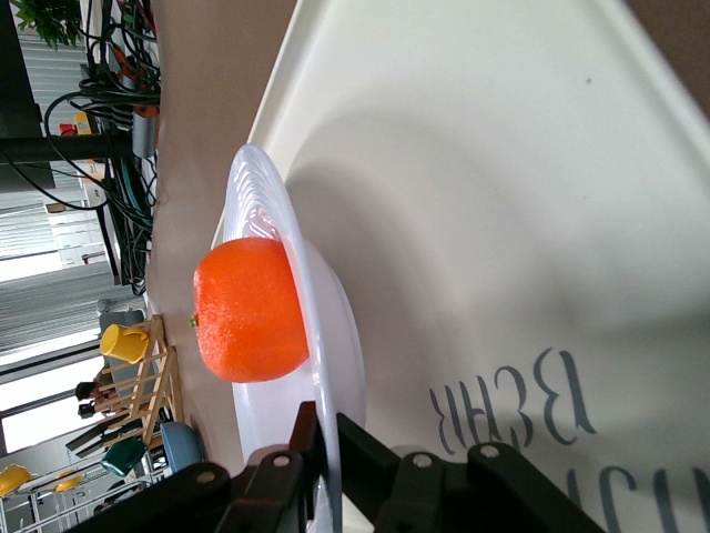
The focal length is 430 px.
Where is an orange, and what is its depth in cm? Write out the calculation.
Location: (250, 322)
Opposite edges: (232, 241), (260, 381)
Span in pixels = √((260 − 232)² + (381 − 241)²) = 143 px
Physical span ≈ 6.9 cm
Depth = focal length × physical span / span in pixels = 430 × 6.9 / 143 = 20.7 cm
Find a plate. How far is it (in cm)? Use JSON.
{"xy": [257, 205], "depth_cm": 22.0}
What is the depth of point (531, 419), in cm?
15.0
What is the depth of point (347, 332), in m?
0.170
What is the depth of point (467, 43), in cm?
13.8
